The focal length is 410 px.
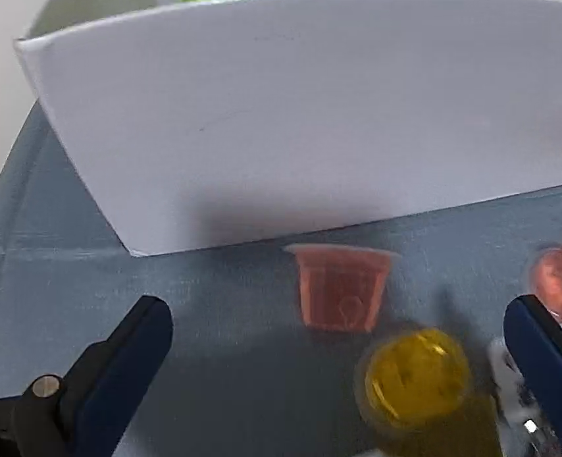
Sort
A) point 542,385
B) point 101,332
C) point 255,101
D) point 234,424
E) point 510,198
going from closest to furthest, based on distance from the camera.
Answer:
point 542,385
point 255,101
point 234,424
point 101,332
point 510,198

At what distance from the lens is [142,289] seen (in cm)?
18.1

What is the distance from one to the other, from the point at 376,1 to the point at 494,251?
0.137 m

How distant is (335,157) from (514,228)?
10.9 centimetres

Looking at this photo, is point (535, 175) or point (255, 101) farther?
point (535, 175)

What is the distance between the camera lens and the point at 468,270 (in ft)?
0.574

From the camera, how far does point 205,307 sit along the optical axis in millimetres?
175

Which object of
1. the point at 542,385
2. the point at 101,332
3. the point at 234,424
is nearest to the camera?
the point at 542,385

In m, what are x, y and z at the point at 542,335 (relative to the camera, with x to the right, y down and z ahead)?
(0.062, 0.028, 0.081)

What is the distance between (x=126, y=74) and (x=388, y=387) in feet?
0.445

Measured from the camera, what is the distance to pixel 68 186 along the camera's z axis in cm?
22.0

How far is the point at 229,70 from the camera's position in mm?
112

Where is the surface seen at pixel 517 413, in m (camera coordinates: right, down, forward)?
(0.092, 0.079, 0.132)

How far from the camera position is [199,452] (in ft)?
0.462

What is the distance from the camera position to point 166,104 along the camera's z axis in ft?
0.389

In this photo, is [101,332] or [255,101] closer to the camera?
[255,101]

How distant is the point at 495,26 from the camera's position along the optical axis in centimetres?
10.4

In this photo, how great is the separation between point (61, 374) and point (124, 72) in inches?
5.35

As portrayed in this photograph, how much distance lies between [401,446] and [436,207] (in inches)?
4.60

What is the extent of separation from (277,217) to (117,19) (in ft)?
0.356

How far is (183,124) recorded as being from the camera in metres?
0.126

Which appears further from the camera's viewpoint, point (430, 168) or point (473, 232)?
point (473, 232)

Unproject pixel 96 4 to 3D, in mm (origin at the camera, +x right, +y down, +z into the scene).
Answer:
(-90, -99, 153)
